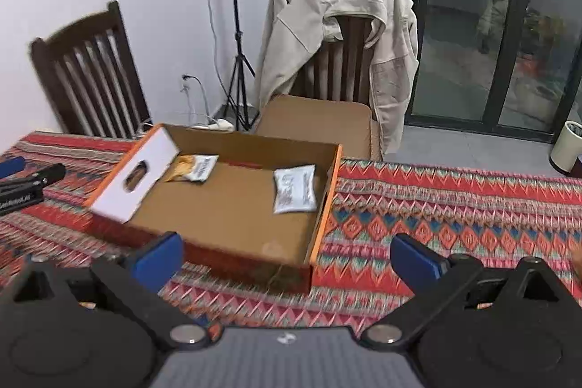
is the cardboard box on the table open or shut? It's open at the top.
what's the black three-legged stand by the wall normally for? It's normally used to hold up gear like a camera or light.
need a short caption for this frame Robot gripper view of a patterned tablecloth with a shallow box holding two small packets.
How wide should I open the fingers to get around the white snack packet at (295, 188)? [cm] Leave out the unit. 6.0
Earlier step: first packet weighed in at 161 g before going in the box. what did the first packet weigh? 161 g
